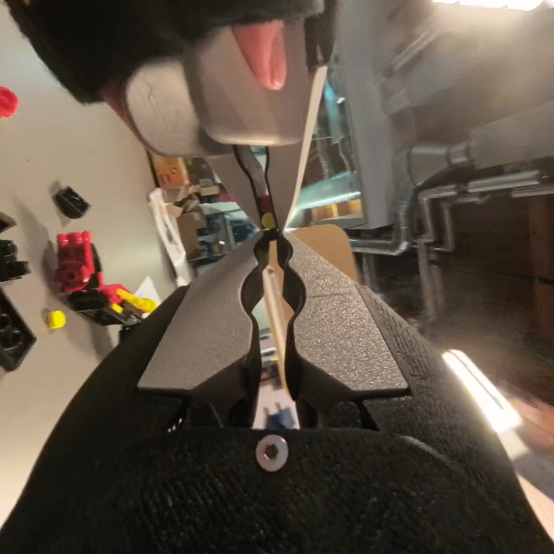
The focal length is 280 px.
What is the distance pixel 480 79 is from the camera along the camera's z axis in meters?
2.092

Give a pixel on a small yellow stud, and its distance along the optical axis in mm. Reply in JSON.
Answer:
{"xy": [55, 319], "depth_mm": 130}

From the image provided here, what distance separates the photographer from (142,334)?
0.079m

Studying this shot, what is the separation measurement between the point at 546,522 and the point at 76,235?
4233 mm

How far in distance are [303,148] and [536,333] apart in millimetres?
3219

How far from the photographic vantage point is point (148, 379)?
0.068 metres

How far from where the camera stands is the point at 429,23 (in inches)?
85.52

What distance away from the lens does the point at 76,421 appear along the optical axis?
0.061 m

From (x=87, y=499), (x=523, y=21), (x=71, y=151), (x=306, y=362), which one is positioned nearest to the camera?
(x=87, y=499)

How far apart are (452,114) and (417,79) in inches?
17.14

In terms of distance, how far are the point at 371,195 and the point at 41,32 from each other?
330.4cm

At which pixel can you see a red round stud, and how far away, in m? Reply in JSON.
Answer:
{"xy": [4, 101], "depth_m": 0.117}

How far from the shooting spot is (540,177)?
5.837 feet

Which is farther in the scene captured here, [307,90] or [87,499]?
[307,90]

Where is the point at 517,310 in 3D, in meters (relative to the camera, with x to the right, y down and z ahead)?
(2.104, 0.281, 2.504)

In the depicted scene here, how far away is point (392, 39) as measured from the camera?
2.802 metres

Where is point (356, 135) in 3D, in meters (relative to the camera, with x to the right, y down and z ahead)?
(0.845, -1.526, 2.916)

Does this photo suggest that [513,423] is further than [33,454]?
Yes

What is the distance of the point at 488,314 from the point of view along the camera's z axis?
9.168 feet
